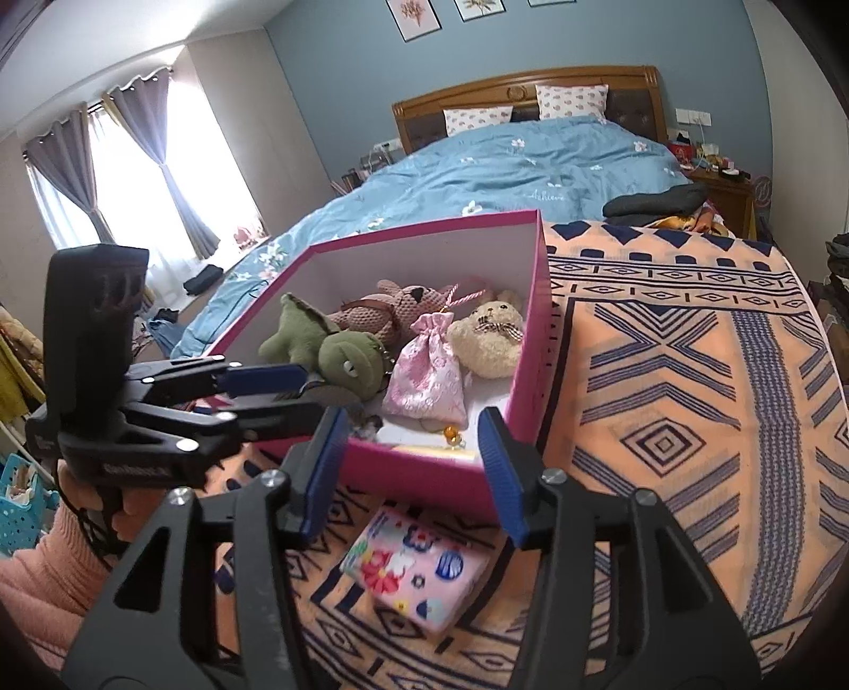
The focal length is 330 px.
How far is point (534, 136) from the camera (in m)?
1.280
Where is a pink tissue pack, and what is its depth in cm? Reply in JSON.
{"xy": [414, 569], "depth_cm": 14.6}
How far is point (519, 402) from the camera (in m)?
0.151
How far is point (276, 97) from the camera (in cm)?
210.0
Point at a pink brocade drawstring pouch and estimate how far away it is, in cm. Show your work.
Pixel: (425, 384)
Edge pixels: (423, 418), (440, 313)
Apparent span = sqrt((440 - 423)^2 + (418 - 313)^2) = 106 px
Physical span: about 9.3 cm
Depth = focal length * physical span / apparent span = 330 * 9.3 / 106 = 29.0 cm
